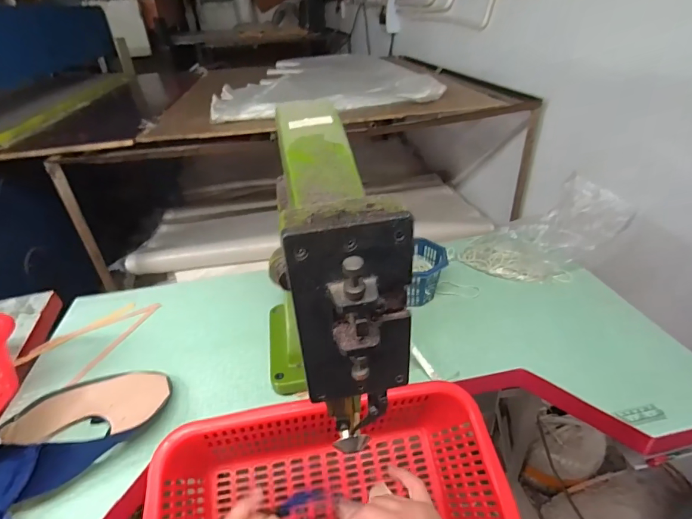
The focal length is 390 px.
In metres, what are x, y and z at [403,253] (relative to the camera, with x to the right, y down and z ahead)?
(0.035, -0.004, 0.236)

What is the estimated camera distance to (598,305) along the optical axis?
2.169 feet

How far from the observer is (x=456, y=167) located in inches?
80.10

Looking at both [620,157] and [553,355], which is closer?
[553,355]

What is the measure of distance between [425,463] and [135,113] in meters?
2.287

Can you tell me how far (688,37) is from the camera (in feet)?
3.165

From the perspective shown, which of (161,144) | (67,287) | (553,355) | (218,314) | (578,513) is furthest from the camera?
(67,287)

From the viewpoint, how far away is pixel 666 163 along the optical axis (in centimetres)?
106.2

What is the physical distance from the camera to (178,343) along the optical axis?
0.648 meters

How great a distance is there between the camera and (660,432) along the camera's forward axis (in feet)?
1.591

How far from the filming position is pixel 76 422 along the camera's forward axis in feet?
1.721

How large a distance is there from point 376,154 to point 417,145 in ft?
1.096

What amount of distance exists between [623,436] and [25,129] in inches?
69.14

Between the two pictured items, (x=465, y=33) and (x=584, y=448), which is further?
(x=465, y=33)

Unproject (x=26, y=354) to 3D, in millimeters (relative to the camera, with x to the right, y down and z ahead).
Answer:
(-533, 158, 656)

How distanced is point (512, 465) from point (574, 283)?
1.896ft

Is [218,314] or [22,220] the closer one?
[218,314]

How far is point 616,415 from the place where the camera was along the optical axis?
509mm

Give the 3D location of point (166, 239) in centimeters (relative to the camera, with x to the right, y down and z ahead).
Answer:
(-80.8, -9.0, 176.4)

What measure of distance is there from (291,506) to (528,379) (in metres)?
0.389

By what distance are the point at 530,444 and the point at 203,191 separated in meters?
2.013

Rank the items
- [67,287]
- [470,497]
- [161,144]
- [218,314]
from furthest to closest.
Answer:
[67,287]
[161,144]
[218,314]
[470,497]

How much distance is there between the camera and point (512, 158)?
1.481 m
